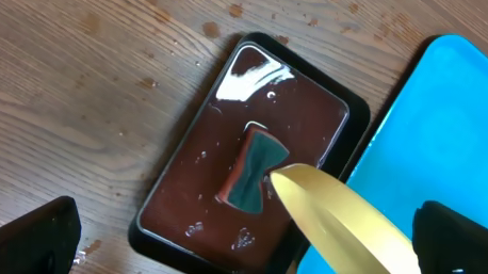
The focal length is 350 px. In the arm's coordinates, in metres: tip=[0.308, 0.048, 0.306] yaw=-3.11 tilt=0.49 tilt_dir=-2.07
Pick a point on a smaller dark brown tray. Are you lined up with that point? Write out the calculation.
Smaller dark brown tray: pixel (215, 141)
Going straight down, the gripper lands at: (175, 110)
Offset right in the image ~ 0.047 m
Offset up in the image ~ -0.037 m
Image right, in the arm's axes = (cos(yaw), sin(yaw)) = (cos(-3.11), sin(-3.11)) = (-1.000, -0.032)
Image up, in the arm's axes = (-sin(yaw), cos(yaw)) = (0.032, -1.000)
Move = offset right * image right + offset up * image up = 0.047 * (-1.000, -0.032) + (-0.037) * (0.032, -1.000) = (-0.048, 0.035) m
Goal = tip + move = (0.308, 0.048) + (-0.048, 0.035) = (0.260, 0.083) m
Length of the move = sqrt((-0.048)**2 + 0.035**2) = 0.059 m
Lined up (within 0.02 m)? 0.059 >= 0.02, so no
